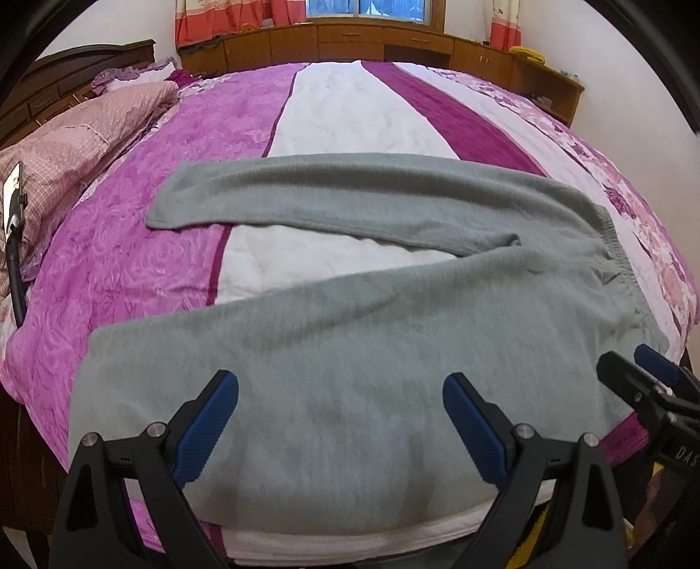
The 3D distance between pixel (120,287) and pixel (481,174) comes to 430 millimetres.
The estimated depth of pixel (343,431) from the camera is 138 millimetres.
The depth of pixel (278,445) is 132 millimetres.
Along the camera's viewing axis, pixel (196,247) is 219 millimetres out.
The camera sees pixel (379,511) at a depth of 112 millimetres.
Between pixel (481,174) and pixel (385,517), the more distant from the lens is pixel (481,174).
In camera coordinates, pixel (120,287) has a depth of 194 millimetres.
